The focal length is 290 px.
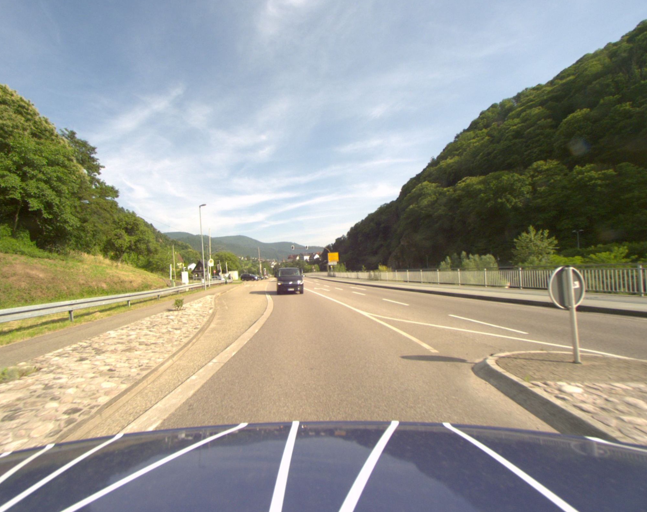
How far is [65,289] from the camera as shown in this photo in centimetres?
2130

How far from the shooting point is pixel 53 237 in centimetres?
2834

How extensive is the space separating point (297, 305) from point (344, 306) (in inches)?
96.0

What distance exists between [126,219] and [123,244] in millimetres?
3598

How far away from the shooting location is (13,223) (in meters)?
26.1

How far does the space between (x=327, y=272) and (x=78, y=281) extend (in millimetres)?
52578

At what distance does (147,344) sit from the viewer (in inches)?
249

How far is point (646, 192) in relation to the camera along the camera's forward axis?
79169 mm

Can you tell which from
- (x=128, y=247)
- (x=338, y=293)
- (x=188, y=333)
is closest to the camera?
(x=188, y=333)

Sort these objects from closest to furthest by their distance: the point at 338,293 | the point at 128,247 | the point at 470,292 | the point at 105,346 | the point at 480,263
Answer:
the point at 105,346
the point at 470,292
the point at 338,293
the point at 128,247
the point at 480,263

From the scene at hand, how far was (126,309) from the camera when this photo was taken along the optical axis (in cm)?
1251

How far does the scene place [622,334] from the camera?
7447 millimetres

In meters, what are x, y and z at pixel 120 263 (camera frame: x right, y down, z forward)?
(-26.29, 1.00, 35.40)

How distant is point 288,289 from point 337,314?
30.7 ft

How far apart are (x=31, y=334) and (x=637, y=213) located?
10842 centimetres

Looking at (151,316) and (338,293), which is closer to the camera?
(151,316)

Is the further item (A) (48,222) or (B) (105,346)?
(A) (48,222)

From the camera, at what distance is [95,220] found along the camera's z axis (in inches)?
1205

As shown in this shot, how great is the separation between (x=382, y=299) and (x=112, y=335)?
13163 millimetres

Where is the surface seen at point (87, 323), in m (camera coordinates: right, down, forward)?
(-8.11, 2.31, 9.16)

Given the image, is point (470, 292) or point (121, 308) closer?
point (121, 308)

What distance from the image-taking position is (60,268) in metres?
23.2

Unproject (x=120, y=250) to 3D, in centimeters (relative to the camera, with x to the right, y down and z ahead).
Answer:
(-2914, -69, 3943)
